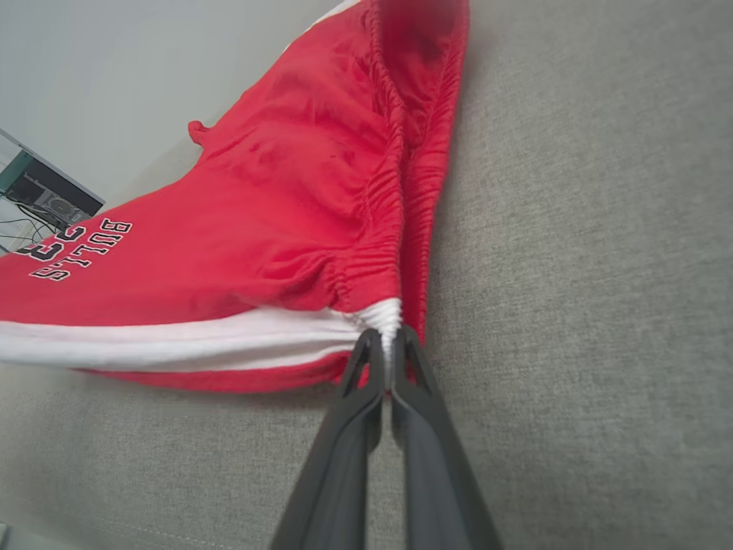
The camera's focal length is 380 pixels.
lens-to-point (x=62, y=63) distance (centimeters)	81.2
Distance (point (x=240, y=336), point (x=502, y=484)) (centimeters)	11.1
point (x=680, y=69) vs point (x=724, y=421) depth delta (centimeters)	5.5
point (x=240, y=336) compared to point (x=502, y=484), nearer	point (x=502, y=484)
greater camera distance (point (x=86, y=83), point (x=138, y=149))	point (x=138, y=149)
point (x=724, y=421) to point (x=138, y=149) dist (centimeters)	115.0
